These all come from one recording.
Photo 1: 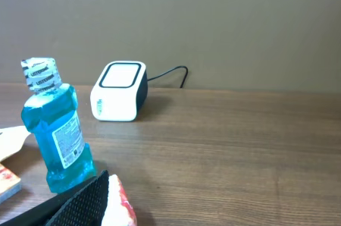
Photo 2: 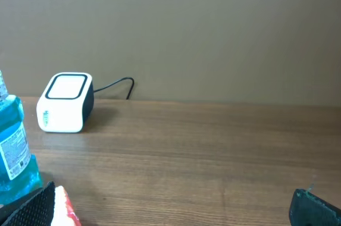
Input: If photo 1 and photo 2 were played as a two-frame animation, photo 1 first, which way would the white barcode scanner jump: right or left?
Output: Left.
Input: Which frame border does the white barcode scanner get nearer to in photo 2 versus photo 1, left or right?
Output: Left.
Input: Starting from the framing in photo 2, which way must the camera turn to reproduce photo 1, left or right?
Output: Left.
